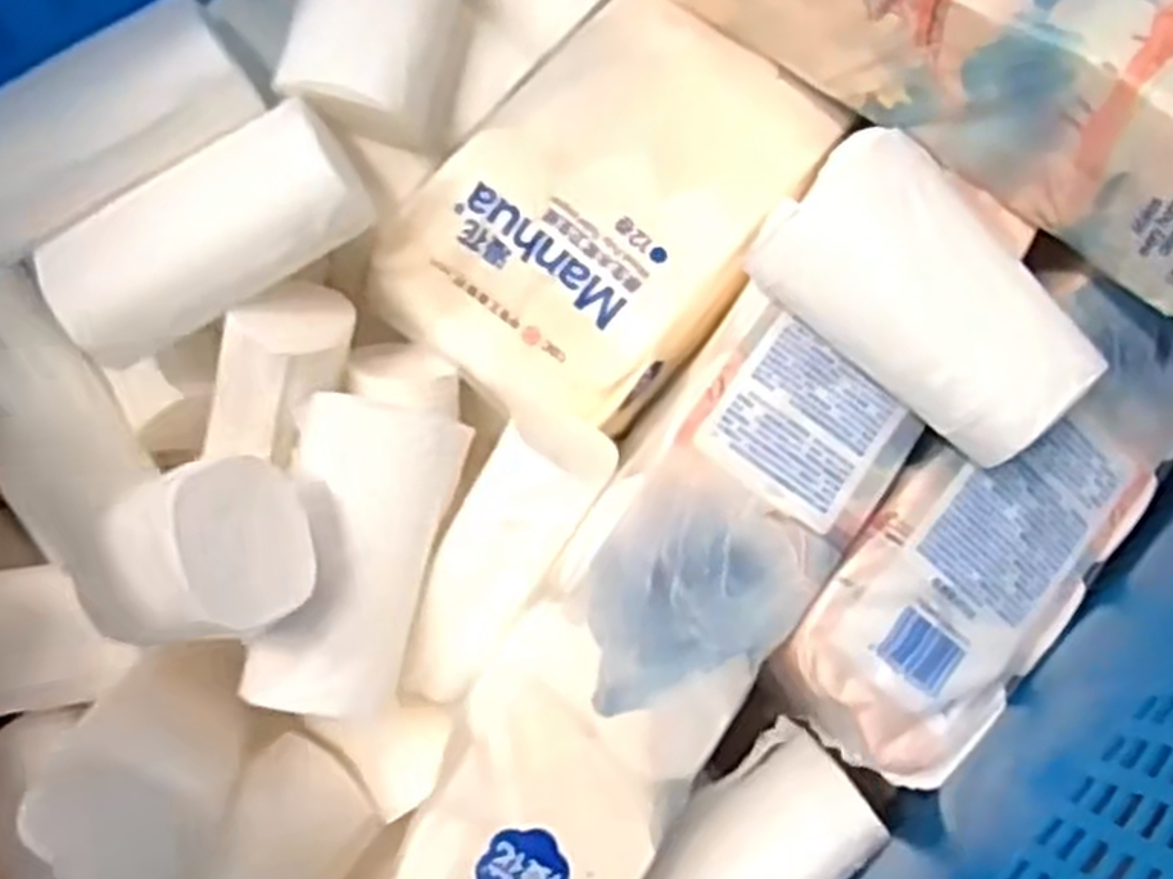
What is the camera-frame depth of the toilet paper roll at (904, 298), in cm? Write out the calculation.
Edge pixels: (809, 187), (1063, 416)
Physical size parallel to the image plane ≈ 14.0 cm
Apparent size = √((1063 − 809)² + (416 − 187)²) = 342 px
Focal length ≈ 1090 px
Depth = focal length × physical size ÷ apparent size = 1090 × 14.0 ÷ 342 = 44.6 cm
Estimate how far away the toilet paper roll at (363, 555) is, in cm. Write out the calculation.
Edge pixels: (388, 402), (314, 718)
Physical size parallel to the image plane ≈ 13.9 cm
Apparent size = √((388 − 314)² + (718 − 402)²) = 325 px
Depth = focal length × physical size ÷ apparent size = 1090 × 13.9 ÷ 325 = 46.6 cm
